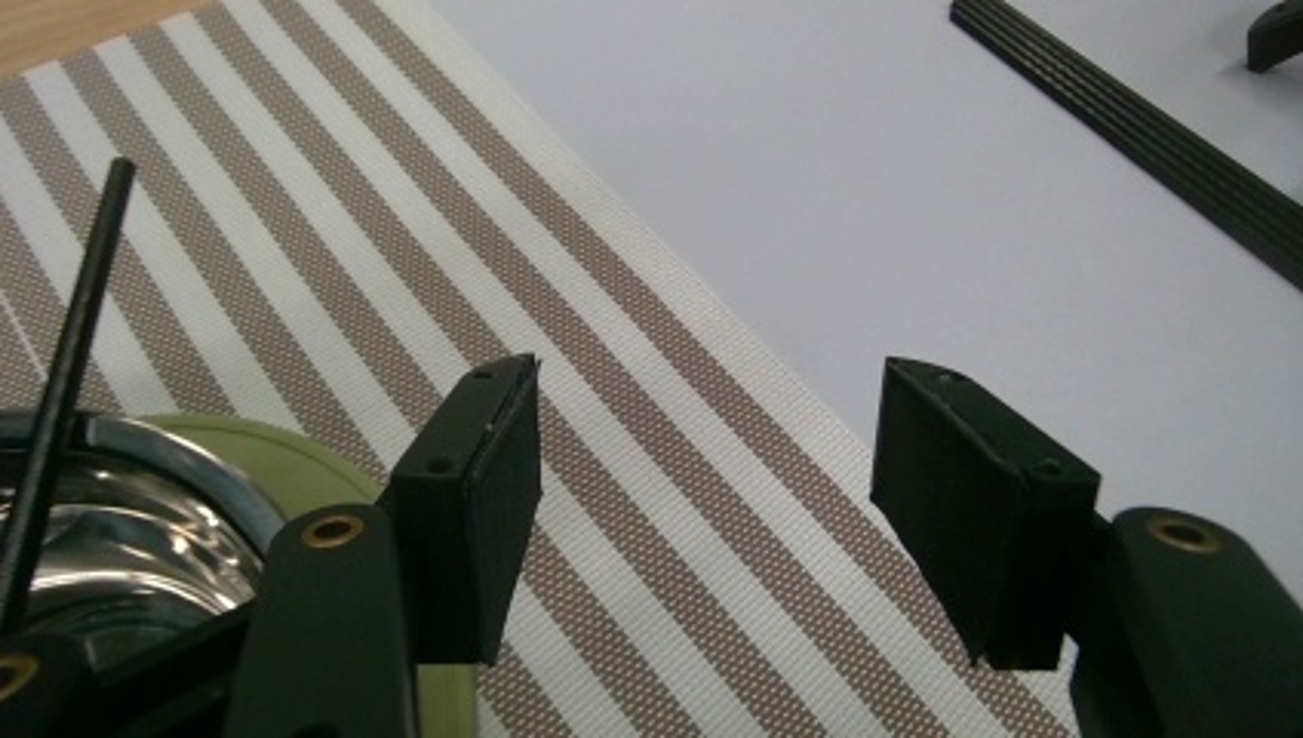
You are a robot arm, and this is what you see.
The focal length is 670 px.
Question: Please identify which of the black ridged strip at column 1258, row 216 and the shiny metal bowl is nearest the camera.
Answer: The shiny metal bowl

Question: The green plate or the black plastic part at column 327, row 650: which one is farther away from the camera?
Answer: The green plate

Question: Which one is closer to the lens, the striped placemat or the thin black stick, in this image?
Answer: The thin black stick

